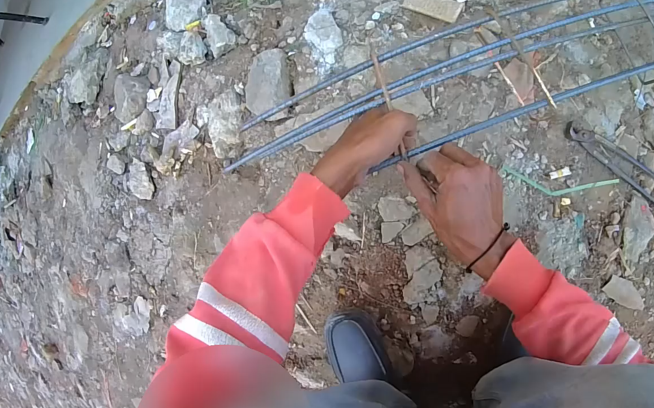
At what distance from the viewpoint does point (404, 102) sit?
53.1 centimetres

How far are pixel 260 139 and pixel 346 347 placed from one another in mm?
391

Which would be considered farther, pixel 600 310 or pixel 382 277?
pixel 382 277

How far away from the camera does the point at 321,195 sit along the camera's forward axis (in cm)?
32.7

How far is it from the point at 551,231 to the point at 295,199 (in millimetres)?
404

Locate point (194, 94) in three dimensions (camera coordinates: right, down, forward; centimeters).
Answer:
(-29.0, -23.5, 68.8)

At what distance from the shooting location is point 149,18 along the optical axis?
2.480ft

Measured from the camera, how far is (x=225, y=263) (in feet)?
1.019

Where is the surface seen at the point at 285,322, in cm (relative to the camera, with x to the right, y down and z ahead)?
(-4.0, 10.8, 30.6)

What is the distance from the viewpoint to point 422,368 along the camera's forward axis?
53.1cm

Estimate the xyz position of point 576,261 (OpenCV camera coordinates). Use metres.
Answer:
(0.405, 0.092, 0.457)

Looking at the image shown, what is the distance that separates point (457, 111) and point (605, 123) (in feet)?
0.891

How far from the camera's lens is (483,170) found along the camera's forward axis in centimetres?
31.4

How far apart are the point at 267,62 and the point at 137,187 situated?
0.428 meters

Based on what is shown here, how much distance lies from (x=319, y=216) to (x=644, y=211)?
0.558 meters

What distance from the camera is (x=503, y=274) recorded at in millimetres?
304

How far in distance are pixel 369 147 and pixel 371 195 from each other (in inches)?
8.54

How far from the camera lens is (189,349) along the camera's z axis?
0.859 feet

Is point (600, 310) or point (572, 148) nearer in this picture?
point (600, 310)

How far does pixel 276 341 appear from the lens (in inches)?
11.67
